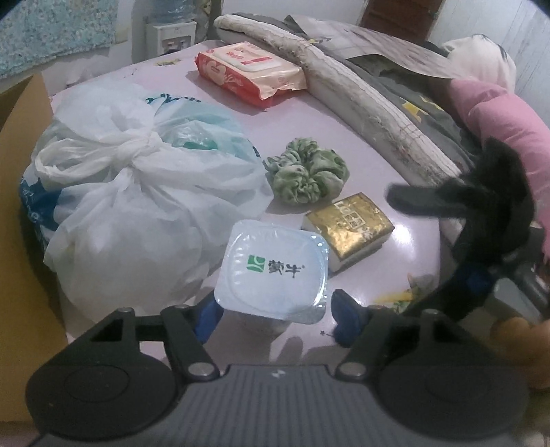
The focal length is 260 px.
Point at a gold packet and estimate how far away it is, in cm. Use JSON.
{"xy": [349, 228], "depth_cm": 21.6}
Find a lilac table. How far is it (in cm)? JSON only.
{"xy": [405, 226], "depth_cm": 26.7}
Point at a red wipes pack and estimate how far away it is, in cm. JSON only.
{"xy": [249, 72], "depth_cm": 31.9}
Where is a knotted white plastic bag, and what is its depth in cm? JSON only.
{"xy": [138, 192], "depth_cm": 13.1}
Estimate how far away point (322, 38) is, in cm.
45.8
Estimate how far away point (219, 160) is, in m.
0.166
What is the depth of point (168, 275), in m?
0.146
